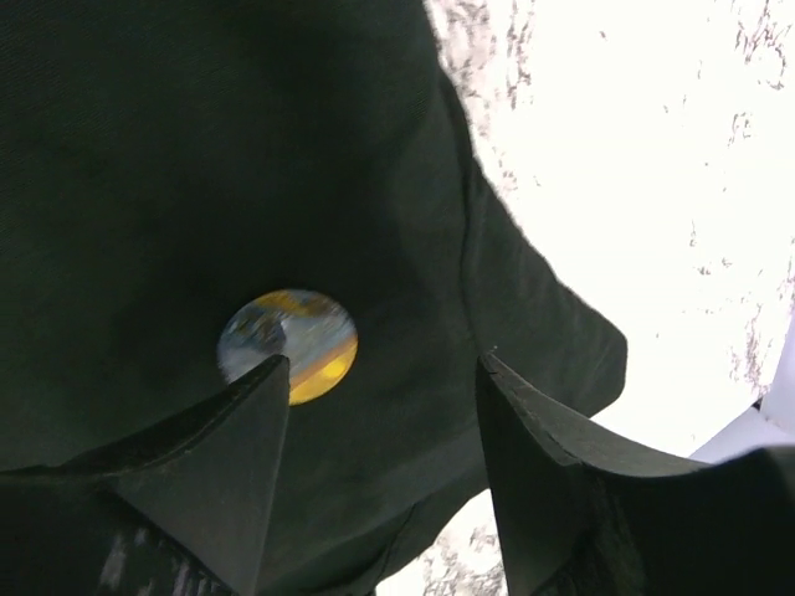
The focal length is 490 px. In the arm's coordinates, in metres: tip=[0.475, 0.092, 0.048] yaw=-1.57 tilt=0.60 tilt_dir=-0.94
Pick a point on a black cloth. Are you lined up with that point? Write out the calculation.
Black cloth: at (211, 154)
Where the gripper would land if it went straight down: (352, 330)
Offset right in the image ≈ -0.033 m
Offset up in the image ≈ 0.063 m
Image right, in the arm's axes = (cos(yaw), sin(yaw)) = (cos(-1.57), sin(-1.57)) = (0.001, -1.000)
Image up, in the arm's axes = (-sin(yaw), cos(yaw)) = (1.000, 0.001)
Move = offset right · image right + offset up · image up = -0.033 · (0.001, -1.000) + 0.063 · (1.000, 0.001) = (0.063, 0.033) m
Target = tip + move = (0.475, 0.092) + (0.063, 0.033) = (0.538, 0.125) m
Distance to move = √(0.063² + 0.033²) = 0.071 m
Lined up (within 0.02 m)? 0.071 ≥ 0.02, so no
